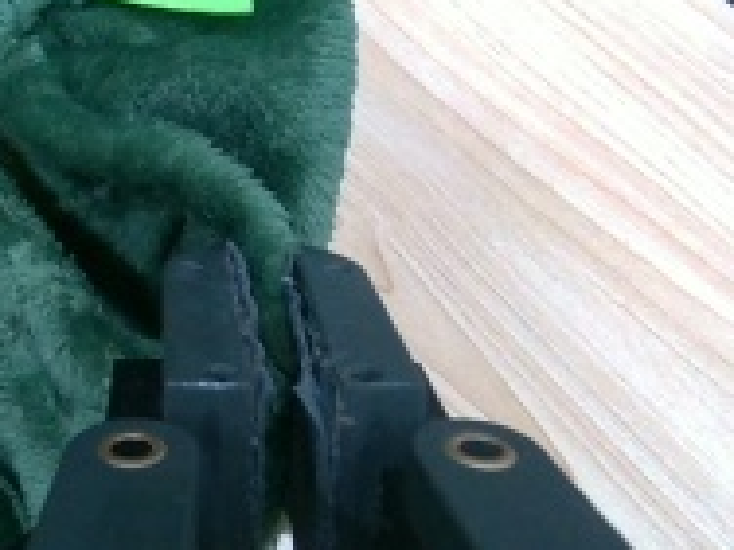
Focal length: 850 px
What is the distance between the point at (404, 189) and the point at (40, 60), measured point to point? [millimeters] 169mm.
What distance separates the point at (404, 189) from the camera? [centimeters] 28cm.
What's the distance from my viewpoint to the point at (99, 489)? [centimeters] 6cm.
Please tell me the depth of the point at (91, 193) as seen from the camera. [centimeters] 11cm.
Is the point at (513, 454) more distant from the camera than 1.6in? Yes.
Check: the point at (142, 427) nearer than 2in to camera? No.
